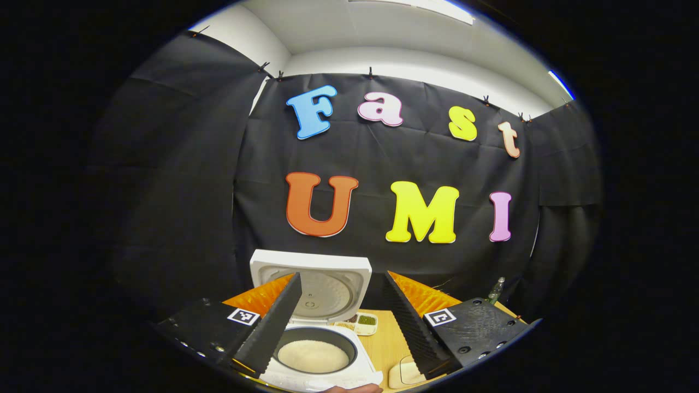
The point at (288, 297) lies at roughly 105 mm from the camera.
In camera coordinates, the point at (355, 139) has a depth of 714 mm.
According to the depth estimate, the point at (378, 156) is 703 mm from the camera.
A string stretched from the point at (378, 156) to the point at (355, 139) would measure 133 mm.
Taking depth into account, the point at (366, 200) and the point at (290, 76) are 914 mm apart.
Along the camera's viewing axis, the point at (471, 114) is 655 mm out.
